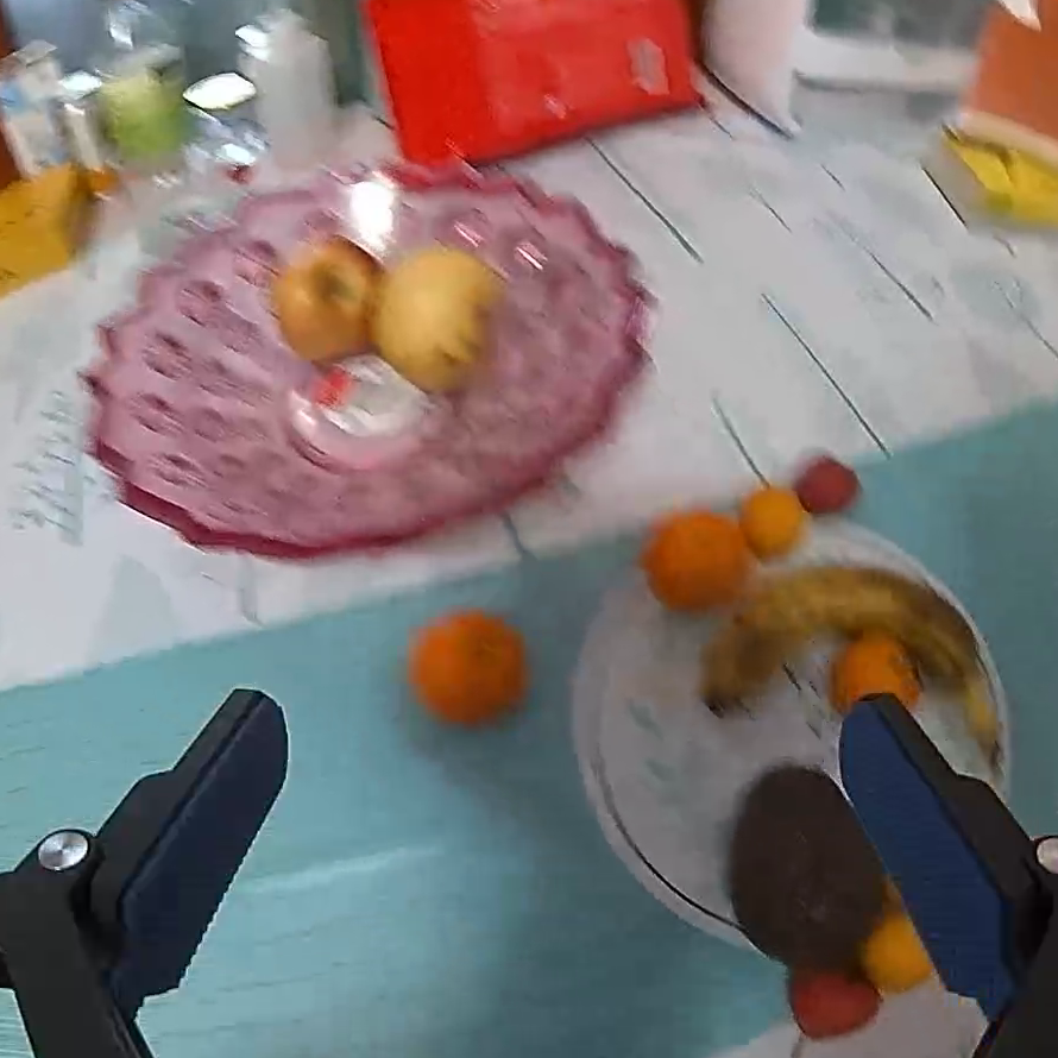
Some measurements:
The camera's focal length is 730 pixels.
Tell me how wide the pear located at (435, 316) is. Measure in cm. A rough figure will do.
Looks like 6 cm.
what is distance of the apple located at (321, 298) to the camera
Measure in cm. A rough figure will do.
It's about 35 cm away.
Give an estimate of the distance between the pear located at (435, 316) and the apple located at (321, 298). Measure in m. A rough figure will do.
About 0.07 m apart.
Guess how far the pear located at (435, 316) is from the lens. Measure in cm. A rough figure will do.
I'd say 34 cm.
